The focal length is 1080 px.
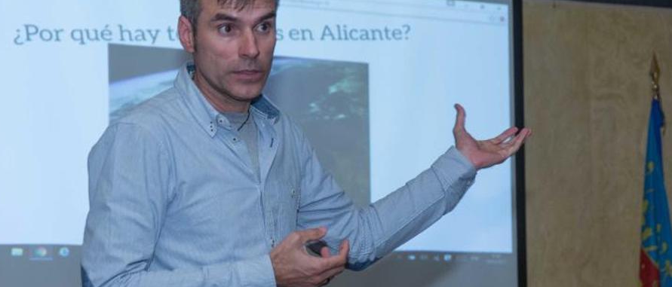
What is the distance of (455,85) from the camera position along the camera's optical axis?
431 centimetres

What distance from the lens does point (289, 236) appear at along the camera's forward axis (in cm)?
173

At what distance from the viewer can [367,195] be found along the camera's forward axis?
408 centimetres

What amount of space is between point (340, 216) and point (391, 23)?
7.00ft

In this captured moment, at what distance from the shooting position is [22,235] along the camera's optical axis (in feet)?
11.7

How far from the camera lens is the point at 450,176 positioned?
212cm

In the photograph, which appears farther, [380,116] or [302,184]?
[380,116]

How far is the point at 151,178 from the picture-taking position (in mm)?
1783

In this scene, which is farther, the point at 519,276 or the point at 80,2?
the point at 519,276

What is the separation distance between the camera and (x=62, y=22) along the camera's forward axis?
3670mm

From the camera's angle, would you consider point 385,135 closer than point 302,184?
No

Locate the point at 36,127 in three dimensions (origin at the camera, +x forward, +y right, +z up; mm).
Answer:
(3603, -1002, 53)

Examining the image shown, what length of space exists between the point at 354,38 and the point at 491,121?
688 millimetres

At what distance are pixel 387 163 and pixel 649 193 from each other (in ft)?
4.53

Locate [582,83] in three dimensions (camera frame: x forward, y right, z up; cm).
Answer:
(487, 111, 27)

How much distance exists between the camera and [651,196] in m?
4.79

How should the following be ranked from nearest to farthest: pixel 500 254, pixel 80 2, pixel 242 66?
pixel 242 66
pixel 80 2
pixel 500 254

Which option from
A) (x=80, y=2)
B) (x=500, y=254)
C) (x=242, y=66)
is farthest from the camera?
(x=500, y=254)

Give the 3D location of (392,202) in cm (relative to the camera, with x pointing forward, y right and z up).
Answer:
(214, 11, -12)

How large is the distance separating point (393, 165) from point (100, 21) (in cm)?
122

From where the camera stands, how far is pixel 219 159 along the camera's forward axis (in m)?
1.89

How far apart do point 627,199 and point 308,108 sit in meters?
1.76

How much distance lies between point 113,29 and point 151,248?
2.11 metres
